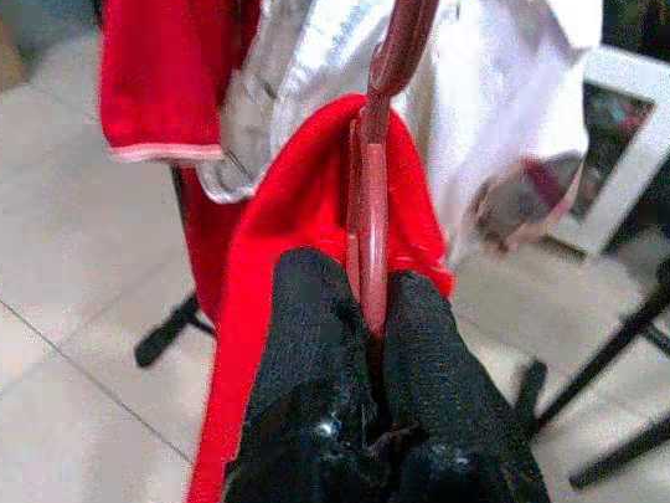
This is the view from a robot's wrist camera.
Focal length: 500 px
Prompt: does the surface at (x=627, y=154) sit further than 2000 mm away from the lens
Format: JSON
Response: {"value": false}

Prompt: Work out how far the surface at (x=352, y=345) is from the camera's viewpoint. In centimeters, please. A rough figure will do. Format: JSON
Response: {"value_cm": 7}

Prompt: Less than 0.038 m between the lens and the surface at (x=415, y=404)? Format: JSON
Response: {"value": false}

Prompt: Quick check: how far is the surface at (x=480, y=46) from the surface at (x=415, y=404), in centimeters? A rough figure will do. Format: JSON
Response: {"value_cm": 39}

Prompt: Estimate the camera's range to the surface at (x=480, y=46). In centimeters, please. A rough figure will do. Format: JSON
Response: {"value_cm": 39}

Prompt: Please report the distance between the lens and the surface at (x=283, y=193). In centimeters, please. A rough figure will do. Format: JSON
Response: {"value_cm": 14}

